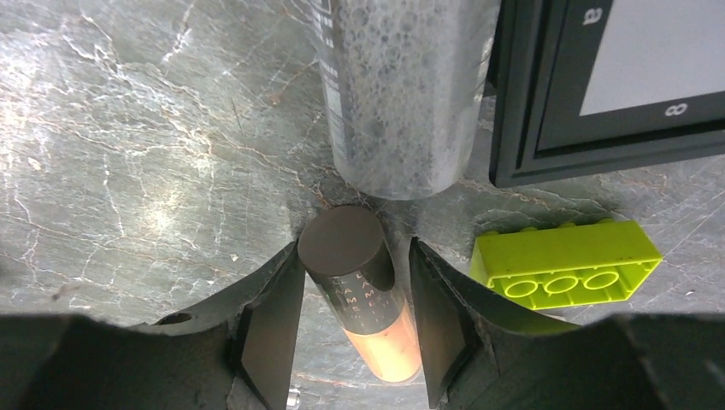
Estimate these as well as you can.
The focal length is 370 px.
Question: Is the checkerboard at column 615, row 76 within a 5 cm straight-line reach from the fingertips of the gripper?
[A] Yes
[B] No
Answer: [B] No

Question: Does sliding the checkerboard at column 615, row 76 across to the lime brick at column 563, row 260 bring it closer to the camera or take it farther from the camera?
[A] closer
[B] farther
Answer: [B] farther

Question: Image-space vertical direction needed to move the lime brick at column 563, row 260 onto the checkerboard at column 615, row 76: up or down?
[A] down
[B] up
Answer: [B] up

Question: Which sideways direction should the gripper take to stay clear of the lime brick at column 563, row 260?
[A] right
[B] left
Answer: [B] left

